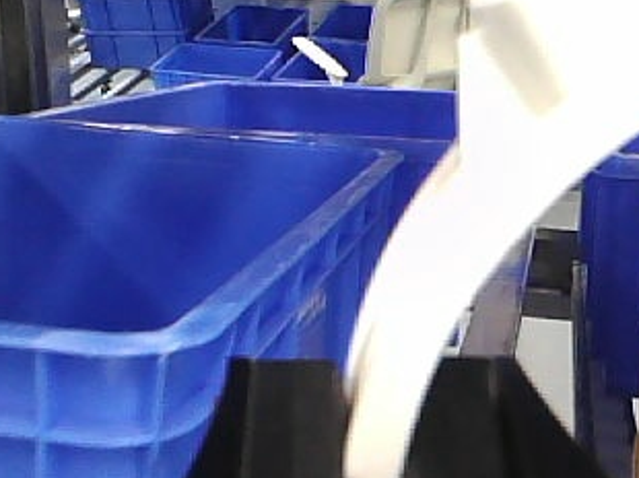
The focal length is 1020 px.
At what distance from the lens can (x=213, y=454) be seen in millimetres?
103

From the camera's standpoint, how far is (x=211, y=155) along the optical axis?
694mm

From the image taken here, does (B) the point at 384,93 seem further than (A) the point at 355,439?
Yes

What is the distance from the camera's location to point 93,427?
0.988 feet

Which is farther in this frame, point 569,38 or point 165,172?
point 165,172

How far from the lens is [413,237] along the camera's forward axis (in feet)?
0.354

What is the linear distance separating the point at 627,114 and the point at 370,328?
0.034 meters

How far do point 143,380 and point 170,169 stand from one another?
42.5 cm

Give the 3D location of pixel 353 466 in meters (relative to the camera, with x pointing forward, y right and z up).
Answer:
(0.101, 0.003, -0.022)

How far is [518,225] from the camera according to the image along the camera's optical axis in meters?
0.101

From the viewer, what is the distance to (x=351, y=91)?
1.066m

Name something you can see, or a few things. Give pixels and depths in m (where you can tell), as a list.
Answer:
- similar white band (578, 66)
- open blue bin (21, 334): 0.298 m

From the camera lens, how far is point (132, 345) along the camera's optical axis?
293 millimetres

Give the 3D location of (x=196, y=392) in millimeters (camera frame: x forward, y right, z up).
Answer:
(317, -37, -46)

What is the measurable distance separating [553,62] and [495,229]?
0.70 inches

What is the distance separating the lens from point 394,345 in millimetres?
105

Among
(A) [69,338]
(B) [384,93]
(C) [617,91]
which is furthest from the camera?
(B) [384,93]

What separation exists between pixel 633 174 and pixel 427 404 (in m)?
0.677
